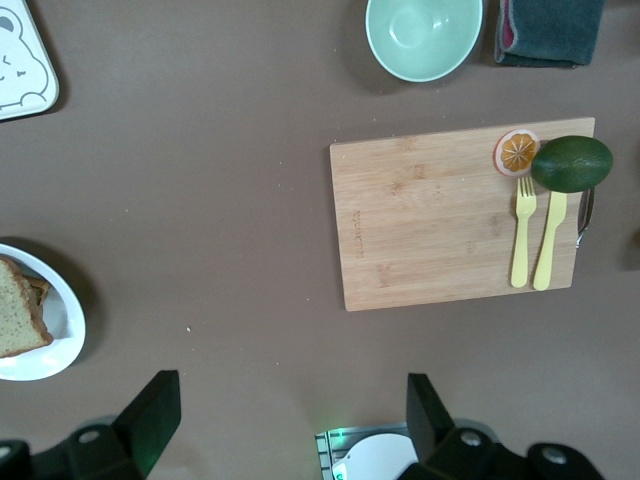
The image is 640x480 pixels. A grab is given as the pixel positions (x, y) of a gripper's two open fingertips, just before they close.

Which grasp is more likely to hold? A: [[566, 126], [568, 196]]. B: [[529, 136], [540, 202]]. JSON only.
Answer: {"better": "A", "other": "slips"}

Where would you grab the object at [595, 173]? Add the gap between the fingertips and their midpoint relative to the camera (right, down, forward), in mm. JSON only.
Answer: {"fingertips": [[563, 197], [570, 126]], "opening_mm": 85, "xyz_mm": [291, -94, 458]}

